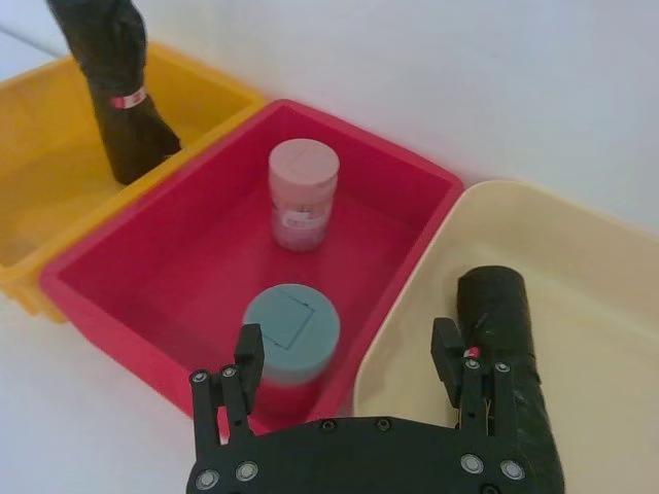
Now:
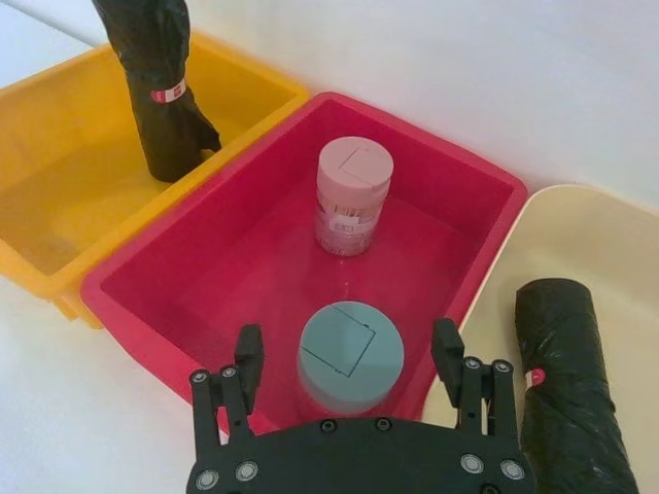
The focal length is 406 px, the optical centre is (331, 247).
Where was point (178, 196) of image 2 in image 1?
[137, 192]
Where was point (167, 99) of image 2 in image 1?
[127, 105]
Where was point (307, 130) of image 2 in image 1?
[263, 134]
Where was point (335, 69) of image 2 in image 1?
[289, 78]
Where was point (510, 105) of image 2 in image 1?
[446, 109]
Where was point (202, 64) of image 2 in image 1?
[163, 75]
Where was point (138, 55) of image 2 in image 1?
[97, 63]
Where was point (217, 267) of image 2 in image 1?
[178, 263]
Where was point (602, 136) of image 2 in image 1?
[526, 135]
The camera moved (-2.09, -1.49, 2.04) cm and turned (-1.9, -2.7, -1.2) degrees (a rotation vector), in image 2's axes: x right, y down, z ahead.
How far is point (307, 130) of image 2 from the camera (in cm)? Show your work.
Match in image 1: (263, 134)
Lens distortion: small
Without the rotation = (263, 134) rotated by (1.9, 2.7, 1.2) degrees = (284, 119)
Shift in x = 284 - 307 = -23 px
Pixels from centre = 284 - 331 = -47 px
Depth = (focal length * move right - pixels from centre * move ahead) / shift = (406 * (-2.09) - (-47) * 2.04) / (-23) = (-848.54 - (-95.88)) / (-23) = -752.66 / (-23) = 32.7 cm
